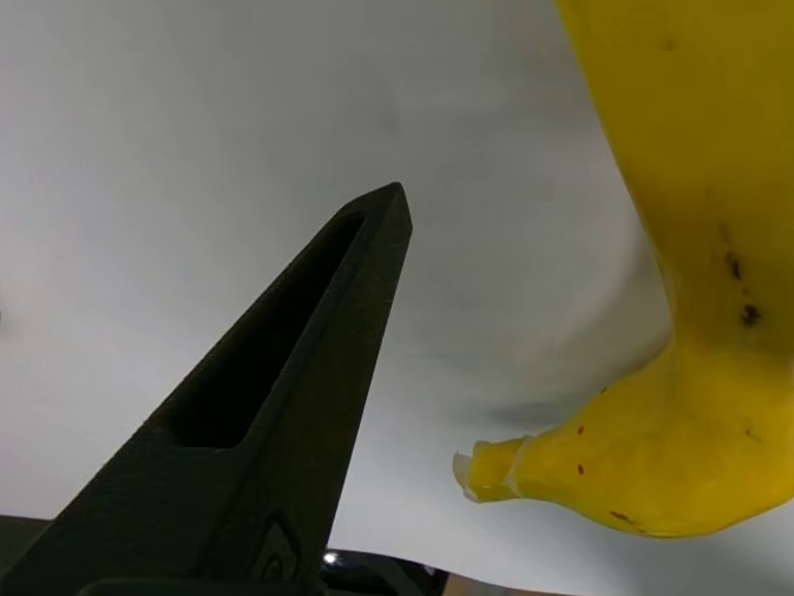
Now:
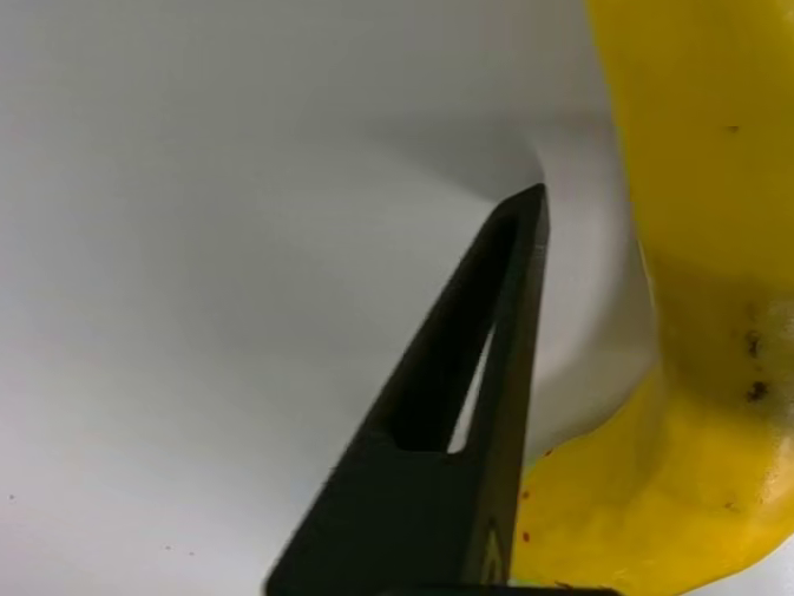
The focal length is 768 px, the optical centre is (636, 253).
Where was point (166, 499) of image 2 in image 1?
hidden
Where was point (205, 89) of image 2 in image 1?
[233, 23]
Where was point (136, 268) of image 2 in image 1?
[210, 197]
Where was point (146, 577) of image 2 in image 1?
hidden
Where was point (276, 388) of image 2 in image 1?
hidden
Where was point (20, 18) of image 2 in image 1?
out of view
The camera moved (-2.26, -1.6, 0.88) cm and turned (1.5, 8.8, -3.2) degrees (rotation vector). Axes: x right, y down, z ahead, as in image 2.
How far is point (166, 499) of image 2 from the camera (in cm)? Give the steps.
In image 1: hidden, so can't triangulate
Depth by eye ≈ 19.9 cm
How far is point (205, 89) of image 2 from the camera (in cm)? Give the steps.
In image 1: (233, 23)
Lens distortion: small
Without the rotation = (233, 23) rotated by (-1.5, -8.8, 3.2) degrees = (87, -4)
Shift in x = 87 − 205 = -118 px
Pixels from centre = 87 − 636 = -549 px
Depth = (focal length × move right − pixels from centre × move ahead) ÷ shift = (768 × (-2.26) − (-549) × 0.88) ÷ (-118) = (-1735.68 − (-483.12)) ÷ (-118) = -1252.56 ÷ (-118) = 10.6 cm
